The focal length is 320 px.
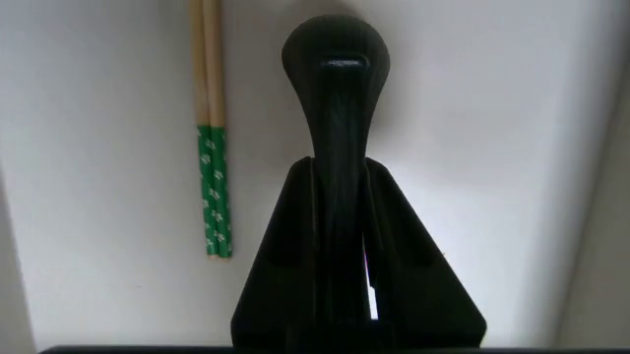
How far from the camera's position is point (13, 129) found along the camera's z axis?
0.172 metres

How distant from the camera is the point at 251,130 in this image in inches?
6.77

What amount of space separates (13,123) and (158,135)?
3.11 inches

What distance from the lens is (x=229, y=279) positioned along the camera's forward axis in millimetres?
204

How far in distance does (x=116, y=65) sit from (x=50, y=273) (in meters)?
0.142

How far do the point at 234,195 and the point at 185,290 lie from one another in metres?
0.078

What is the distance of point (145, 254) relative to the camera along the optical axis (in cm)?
19.7

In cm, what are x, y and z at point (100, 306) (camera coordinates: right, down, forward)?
(-14.2, 8.7, 21.0)

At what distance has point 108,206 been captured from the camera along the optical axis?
0.612 ft

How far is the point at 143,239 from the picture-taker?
19.3cm

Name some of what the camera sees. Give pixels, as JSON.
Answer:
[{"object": "black spoon", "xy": [336, 68]}]

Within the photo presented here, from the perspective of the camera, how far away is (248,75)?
163 mm

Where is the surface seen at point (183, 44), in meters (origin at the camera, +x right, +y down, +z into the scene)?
(-0.065, -0.066, 0.158)

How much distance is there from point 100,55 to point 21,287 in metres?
0.164

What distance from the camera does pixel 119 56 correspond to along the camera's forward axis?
0.524ft
